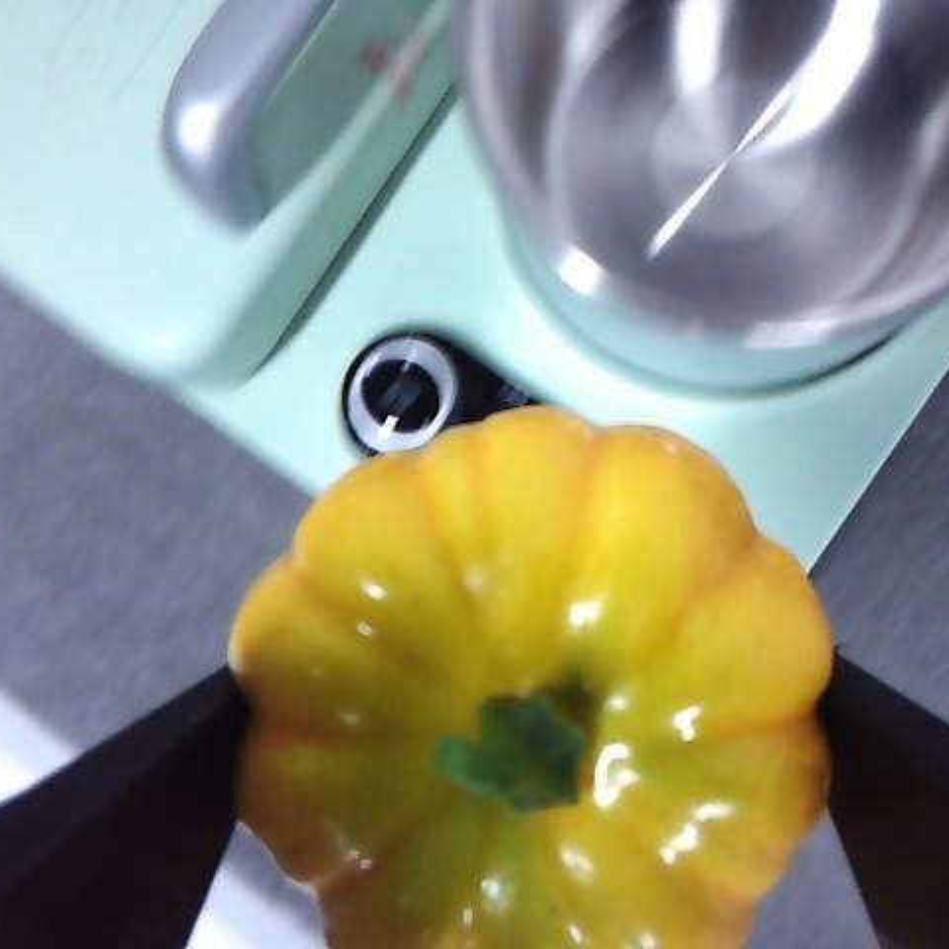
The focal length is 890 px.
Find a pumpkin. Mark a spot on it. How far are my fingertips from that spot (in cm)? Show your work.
Where the fingertips would meet: pixel (536, 685), depth ≈ 12.3 cm
Pumpkin: pixel (534, 683), depth ≈ 10.4 cm
Forward = object depth − fingertip depth = 10.4 − 12.3 = -1.9 cm
Right of the fingertips ≈ 0.0 cm
Down from the fingertips ≈ -0.5 cm
Distance = √(forward² + right² + down²) = √((-1.9)² + 0.0² + (-0.5)²) = 2.0 cm
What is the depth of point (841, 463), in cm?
28.2
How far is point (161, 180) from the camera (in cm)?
27.2
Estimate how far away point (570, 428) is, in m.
0.115
